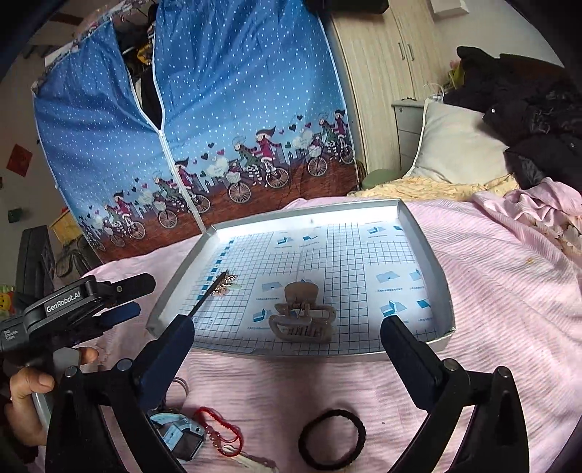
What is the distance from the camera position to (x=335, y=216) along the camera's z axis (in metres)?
0.362

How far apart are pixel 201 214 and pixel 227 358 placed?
85.3 centimetres

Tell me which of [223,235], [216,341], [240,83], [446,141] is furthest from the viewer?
[240,83]

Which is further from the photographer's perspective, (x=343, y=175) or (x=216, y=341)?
(x=343, y=175)

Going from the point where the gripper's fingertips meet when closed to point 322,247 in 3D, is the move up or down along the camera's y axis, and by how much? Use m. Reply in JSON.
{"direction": "up", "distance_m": 0.045}

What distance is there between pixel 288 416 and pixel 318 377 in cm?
4.6

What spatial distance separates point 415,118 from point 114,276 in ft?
4.003

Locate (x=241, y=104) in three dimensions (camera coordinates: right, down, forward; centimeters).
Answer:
(-17.7, -57.0, 70.4)

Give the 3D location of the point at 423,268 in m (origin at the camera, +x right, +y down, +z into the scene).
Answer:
(0.163, 0.018, 0.233)

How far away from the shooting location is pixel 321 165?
93.5 centimetres

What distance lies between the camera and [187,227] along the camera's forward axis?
978 mm

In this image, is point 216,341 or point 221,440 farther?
point 216,341

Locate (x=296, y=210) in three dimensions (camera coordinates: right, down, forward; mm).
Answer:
(15, -73, 376)

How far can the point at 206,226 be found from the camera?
99.1 centimetres

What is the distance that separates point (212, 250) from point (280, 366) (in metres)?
0.269

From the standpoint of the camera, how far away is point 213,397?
0.187 metres

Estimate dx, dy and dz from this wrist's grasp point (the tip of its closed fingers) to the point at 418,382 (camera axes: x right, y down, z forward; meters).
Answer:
(0.049, 0.013, -0.065)

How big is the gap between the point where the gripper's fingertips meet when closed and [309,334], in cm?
8.9

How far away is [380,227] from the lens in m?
0.325

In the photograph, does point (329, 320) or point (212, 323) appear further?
point (212, 323)

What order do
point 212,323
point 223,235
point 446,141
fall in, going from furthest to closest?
point 446,141 → point 223,235 → point 212,323

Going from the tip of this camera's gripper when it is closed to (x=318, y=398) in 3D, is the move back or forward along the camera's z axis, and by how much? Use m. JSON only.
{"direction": "forward", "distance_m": 0.038}

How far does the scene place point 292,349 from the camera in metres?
0.213

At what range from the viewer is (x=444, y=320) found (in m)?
0.161

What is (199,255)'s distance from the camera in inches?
14.88

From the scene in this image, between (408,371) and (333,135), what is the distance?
996mm

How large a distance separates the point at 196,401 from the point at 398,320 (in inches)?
8.44
